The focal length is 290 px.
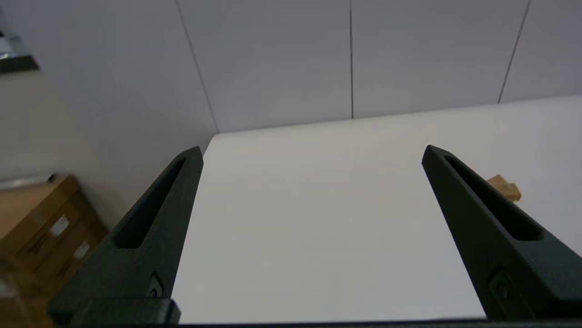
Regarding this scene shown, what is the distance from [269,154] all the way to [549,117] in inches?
27.46

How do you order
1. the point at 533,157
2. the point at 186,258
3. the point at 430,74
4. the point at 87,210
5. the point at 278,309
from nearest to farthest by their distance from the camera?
1. the point at 278,309
2. the point at 186,258
3. the point at 533,157
4. the point at 430,74
5. the point at 87,210

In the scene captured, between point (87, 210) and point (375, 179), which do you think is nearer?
point (375, 179)

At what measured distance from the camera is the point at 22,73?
0.849m

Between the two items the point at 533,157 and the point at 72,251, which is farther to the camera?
the point at 72,251

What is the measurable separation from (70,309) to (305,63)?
29.51 inches

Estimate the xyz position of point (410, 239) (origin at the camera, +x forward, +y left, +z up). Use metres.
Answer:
(0.484, -0.191, -0.118)

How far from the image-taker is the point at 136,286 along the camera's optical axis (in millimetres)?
66

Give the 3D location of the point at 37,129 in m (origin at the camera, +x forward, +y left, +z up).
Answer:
(0.959, 0.853, 0.128)

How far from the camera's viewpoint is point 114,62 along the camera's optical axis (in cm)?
76.2

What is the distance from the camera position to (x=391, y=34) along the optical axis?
2.284 feet

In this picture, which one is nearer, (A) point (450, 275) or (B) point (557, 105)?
(A) point (450, 275)

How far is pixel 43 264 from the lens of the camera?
3.107 feet

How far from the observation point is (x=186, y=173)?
104 millimetres

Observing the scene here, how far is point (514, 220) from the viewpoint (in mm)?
84

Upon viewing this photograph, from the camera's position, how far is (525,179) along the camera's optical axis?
1.836ft

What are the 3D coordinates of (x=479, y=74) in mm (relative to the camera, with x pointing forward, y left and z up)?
(749, -475, 239)

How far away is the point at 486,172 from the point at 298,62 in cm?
49.4

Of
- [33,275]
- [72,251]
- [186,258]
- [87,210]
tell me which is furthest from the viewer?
[87,210]

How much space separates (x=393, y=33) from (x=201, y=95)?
1.712 ft

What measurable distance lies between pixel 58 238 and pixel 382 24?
1.212m

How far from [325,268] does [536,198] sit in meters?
0.402

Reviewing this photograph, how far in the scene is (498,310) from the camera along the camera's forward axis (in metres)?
0.079
